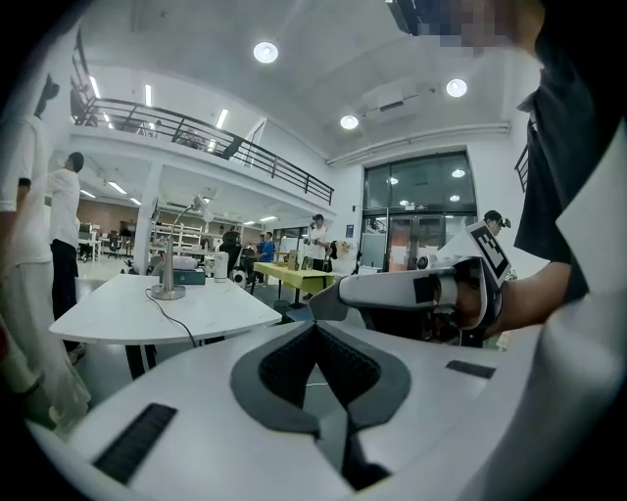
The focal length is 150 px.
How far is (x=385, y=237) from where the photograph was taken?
4299mm

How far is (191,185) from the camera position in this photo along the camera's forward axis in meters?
2.922

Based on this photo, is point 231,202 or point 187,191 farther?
point 231,202

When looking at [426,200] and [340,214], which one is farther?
[340,214]

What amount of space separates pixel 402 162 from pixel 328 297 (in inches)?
209.25

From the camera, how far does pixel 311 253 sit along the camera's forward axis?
2.400 metres

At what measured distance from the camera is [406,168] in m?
3.981

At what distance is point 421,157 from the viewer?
358.2cm

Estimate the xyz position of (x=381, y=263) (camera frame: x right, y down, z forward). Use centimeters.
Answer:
(215.3, 46.8, 432.6)

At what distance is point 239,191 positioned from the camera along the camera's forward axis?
3.352 meters

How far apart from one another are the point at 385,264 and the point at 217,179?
15.996 feet

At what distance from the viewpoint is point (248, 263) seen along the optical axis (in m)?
3.379

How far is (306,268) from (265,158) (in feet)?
10.610

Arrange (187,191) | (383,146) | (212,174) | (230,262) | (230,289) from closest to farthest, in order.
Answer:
(230,289) → (230,262) → (212,174) → (187,191) → (383,146)

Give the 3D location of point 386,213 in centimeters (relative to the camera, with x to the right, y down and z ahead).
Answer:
(234.7, -110.5, 432.0)

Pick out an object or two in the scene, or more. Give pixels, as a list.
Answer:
- thin black cord (181, 321)

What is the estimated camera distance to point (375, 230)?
15.111 feet

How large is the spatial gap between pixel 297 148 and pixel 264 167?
1583 mm
